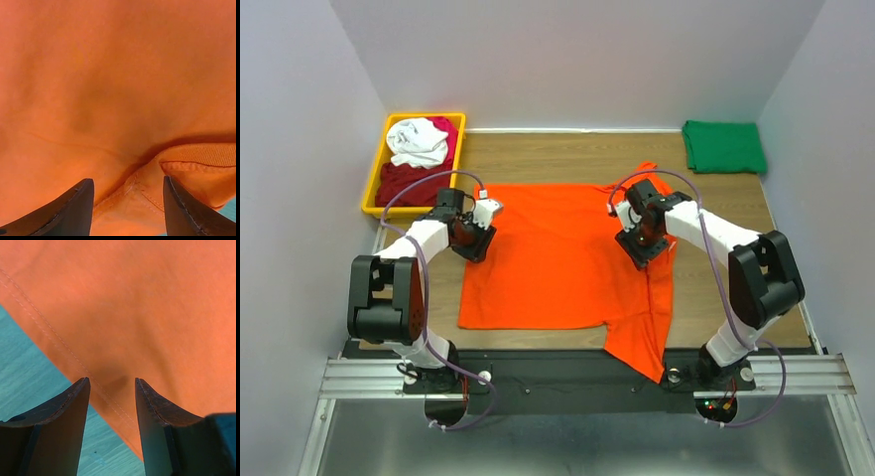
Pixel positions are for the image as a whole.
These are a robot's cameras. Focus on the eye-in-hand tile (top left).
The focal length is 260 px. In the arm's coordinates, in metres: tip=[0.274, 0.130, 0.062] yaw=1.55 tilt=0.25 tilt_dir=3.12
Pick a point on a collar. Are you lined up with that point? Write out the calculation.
Collar: at (235, 157)
Going straight down, the gripper lands at: (129, 148)
Offset right in the picture ≈ 0.068 m
Offset up in the picture ≈ -0.001 m
Picture right, in the arm's axes = (cos(yaw), sin(yaw)) = (cos(1.55), sin(1.55)) = (0.021, 1.000)
Picture up, in the arm's axes = (-sin(yaw), cos(yaw)) = (-1.000, 0.021)
Move = offset right * picture right + offset up * picture up = 0.068 * (0.021, 1.000) + (-0.001) * (-1.000, 0.021) = (0.002, 0.068) m
New position = tip + move = (0.274, 0.130) + (0.002, 0.068) = (0.276, 0.198) m
Distance to move = sqrt(0.002^2 + 0.068^2) = 0.068 m
Lined up (within 0.02 m)? 0.068 >= 0.02, so no
